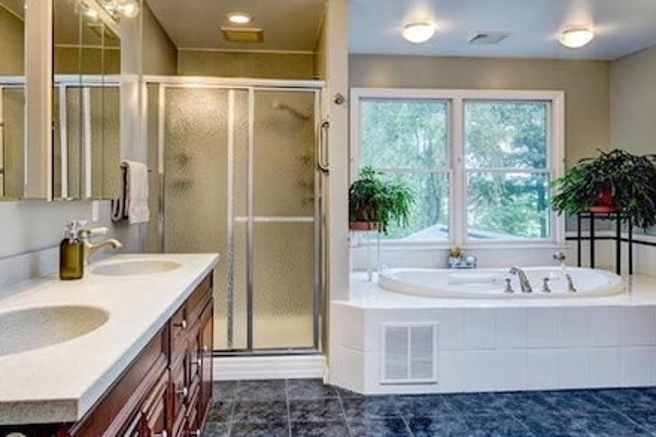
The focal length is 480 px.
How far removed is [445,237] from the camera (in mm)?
4385

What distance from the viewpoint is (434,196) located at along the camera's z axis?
14.4 ft

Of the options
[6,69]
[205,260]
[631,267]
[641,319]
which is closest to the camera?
[6,69]

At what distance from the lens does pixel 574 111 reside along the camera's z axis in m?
4.42

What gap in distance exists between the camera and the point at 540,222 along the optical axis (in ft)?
14.8

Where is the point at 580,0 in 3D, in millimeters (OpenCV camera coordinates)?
(1643, -1419, 3021)

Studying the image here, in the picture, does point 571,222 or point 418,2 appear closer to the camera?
point 418,2

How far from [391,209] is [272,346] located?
128cm

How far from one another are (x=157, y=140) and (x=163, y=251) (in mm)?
725

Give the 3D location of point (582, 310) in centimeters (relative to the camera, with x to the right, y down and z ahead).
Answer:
(155, 56, 297)

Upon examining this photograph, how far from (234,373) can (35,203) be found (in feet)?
6.06

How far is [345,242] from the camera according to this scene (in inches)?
118

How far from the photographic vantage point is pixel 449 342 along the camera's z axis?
2924 millimetres

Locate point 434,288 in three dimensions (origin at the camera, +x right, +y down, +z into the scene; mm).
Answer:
(698, 452, 3174)

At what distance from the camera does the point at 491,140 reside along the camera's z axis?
442 centimetres

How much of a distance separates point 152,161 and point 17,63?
5.30 feet

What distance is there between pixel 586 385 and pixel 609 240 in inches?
77.4

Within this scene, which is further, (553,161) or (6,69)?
(553,161)

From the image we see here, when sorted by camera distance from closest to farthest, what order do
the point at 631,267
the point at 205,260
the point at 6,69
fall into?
the point at 6,69
the point at 205,260
the point at 631,267

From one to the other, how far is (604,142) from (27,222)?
15.3 feet

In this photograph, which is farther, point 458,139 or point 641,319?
point 458,139

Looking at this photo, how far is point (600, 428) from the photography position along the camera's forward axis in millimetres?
2531

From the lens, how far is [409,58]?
4.27 m
